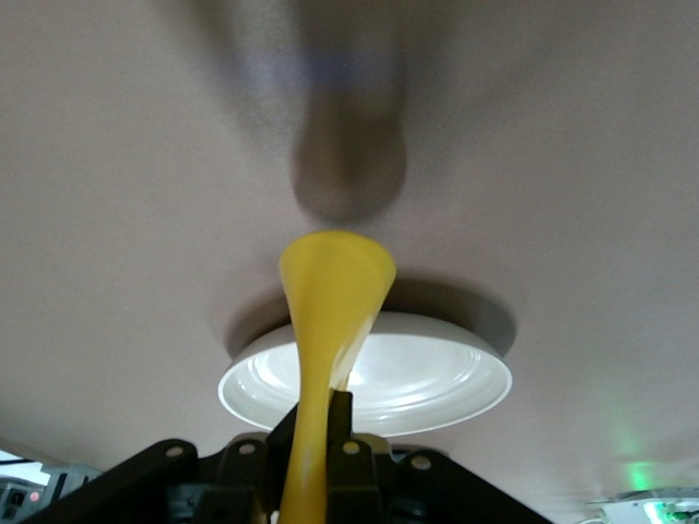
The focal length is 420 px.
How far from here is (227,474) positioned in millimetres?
102

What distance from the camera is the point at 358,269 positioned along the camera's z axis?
0.15 metres

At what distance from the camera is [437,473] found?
105 mm

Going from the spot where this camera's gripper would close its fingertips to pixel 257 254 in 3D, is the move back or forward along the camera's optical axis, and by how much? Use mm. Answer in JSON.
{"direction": "forward", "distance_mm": 43}

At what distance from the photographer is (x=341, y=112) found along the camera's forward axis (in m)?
0.14

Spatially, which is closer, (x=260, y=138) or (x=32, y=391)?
(x=260, y=138)

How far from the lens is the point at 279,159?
16.1cm

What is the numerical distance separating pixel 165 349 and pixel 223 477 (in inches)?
8.23

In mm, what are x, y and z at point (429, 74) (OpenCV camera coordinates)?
(25, -61, 135)

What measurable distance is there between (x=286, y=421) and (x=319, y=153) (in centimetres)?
9.6

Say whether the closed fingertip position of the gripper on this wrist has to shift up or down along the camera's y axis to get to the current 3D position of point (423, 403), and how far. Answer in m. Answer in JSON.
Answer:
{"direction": "down", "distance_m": 0.055}

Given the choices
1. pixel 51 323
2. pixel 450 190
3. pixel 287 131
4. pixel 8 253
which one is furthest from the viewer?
pixel 51 323

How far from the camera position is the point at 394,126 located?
0.493 feet

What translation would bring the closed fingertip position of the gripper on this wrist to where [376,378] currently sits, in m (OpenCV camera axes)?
(0.029, 0.026, 0.152)

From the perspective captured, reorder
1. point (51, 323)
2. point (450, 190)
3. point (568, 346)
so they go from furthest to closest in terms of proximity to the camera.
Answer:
point (568, 346), point (51, 323), point (450, 190)

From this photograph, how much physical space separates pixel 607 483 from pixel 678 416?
39.1 centimetres

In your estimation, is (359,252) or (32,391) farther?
(32,391)

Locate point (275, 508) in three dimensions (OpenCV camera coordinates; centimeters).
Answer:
(-1.8, 5.9, 10.1)

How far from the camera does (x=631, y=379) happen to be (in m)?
0.35

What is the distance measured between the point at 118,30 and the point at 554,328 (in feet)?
0.90

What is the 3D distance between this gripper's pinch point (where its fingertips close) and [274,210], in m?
0.09

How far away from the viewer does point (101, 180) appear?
16.6 cm

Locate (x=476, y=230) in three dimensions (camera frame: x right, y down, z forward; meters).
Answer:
(0.058, -0.015, 0.196)

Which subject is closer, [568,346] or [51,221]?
[51,221]

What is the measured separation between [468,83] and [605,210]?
0.316 ft

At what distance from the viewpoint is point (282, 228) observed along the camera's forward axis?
0.19 m

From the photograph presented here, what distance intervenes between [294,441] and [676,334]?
293 millimetres
